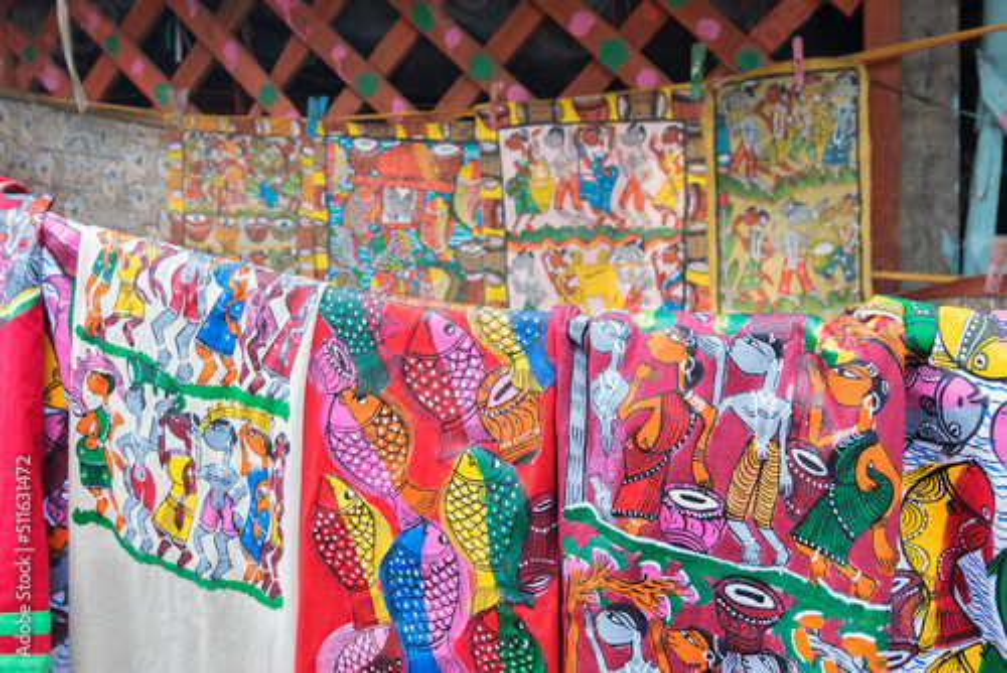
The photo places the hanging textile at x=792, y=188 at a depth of 6.6 feet.
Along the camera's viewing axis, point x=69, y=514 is 4.5 feet out.
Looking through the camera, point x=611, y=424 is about 3.6 feet away.
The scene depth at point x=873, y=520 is 3.3 feet.
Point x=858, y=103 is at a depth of 6.3 feet.
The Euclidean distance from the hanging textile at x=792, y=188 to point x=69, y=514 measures 5.2 feet.
